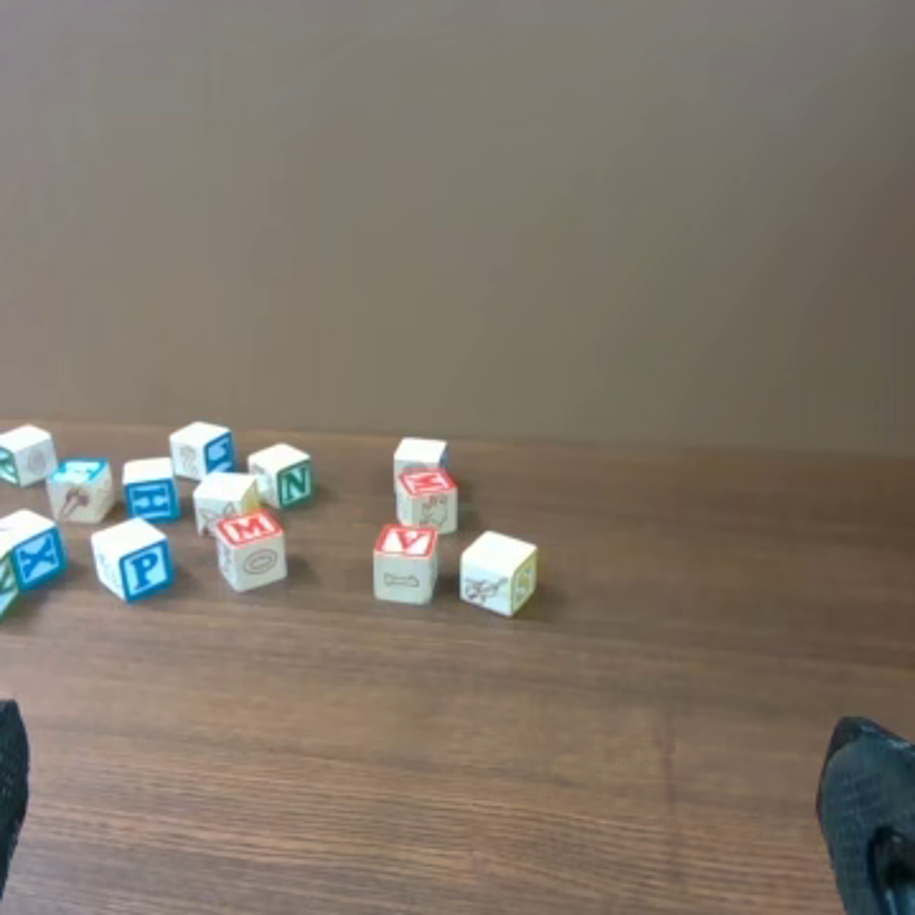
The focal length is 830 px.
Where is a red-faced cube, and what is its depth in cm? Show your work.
Pixel: (247, 535)
Edges: (248, 517), (255, 586)
Span in pixels = sqrt((255 - 248)**2 + (586 - 517)**2) = 69 px
Real span ~ 3.8 cm
Depth = focal length * real span / span in pixels = 830 * 3.8 / 69 = 45.7 cm
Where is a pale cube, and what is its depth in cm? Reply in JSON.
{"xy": [21, 448], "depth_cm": 55.6}
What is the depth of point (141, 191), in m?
0.58
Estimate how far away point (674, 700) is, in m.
0.37
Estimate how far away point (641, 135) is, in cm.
52.8
